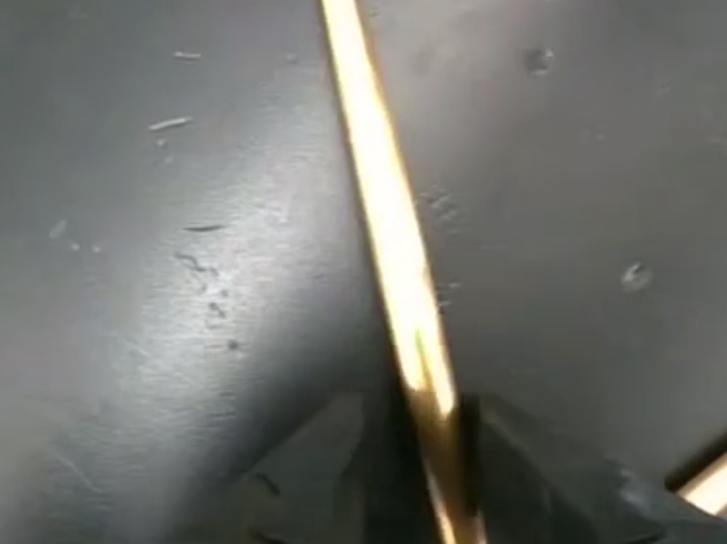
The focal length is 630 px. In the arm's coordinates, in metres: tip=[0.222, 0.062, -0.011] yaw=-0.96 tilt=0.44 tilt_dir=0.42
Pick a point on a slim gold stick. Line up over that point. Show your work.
Slim gold stick: pixel (398, 248)
Where the gripper would land: (417, 422)
Error right in the picture ≈ -0.004 m
Error up in the picture ≈ 0.029 m
Picture right, in the arm's axes = (cos(yaw), sin(yaw)) = (cos(-0.96), sin(-0.96)) = (0.574, -0.819)
Picture up, in the arm's axes = (-sin(yaw), cos(yaw)) = (0.819, 0.574)
Move = error right × picture right + error up × picture up = -0.004 × (0.574, -0.819) + 0.029 × (0.819, 0.574) = (0.021, 0.020) m
Goal = tip + move = (0.222, 0.062) + (0.021, 0.020) = (0.243, 0.082) m
Distance to move = √(0.021² + 0.020²) = 0.029 m
Lined up before moving (within 0.02 m)? 0.029 ≥ 0.02, so no
